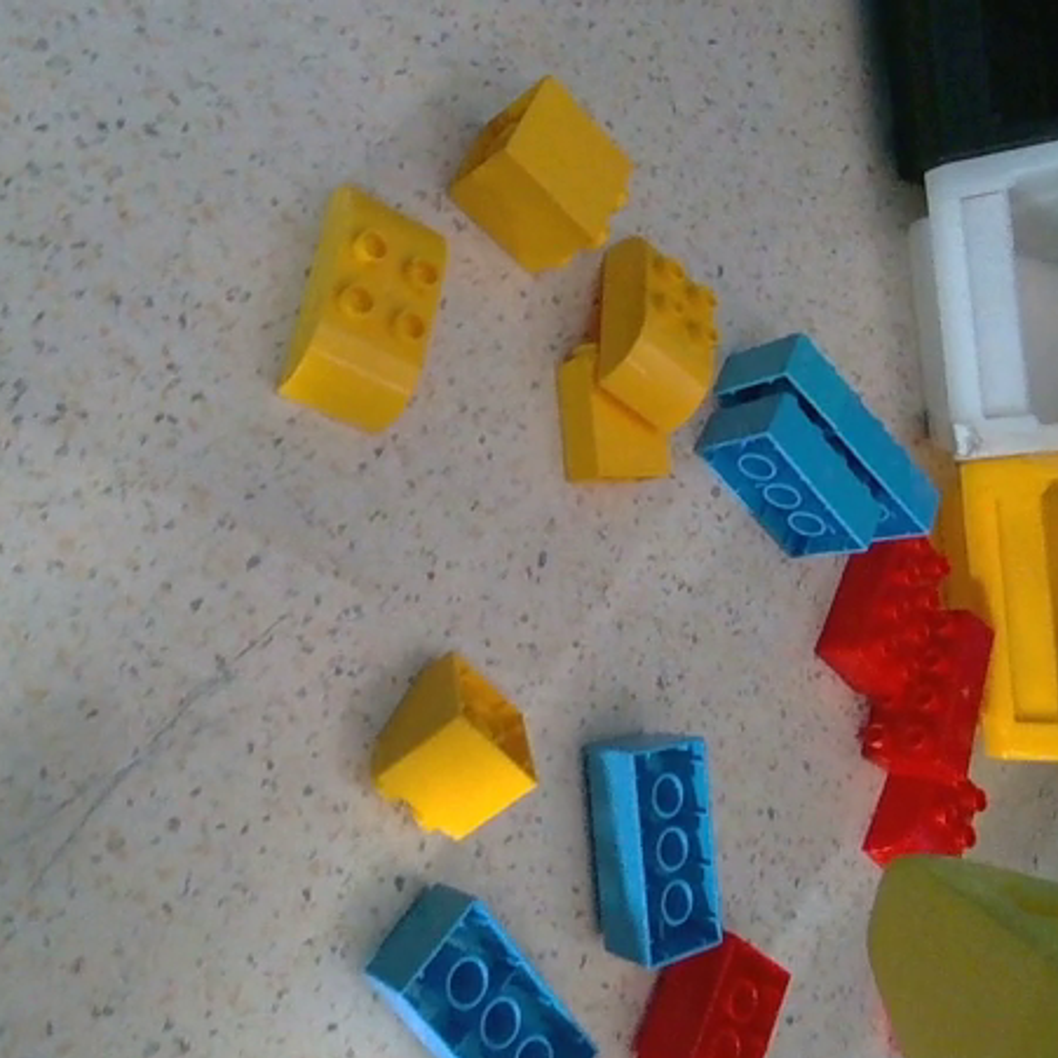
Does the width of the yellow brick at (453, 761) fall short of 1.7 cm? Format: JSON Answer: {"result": false}
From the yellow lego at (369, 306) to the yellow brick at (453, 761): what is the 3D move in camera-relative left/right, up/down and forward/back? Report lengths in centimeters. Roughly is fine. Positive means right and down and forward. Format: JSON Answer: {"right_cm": 2, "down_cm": 12, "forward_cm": 0}
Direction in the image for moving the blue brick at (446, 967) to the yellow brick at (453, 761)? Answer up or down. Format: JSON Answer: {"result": "up"}
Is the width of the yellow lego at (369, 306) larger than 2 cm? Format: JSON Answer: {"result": true}
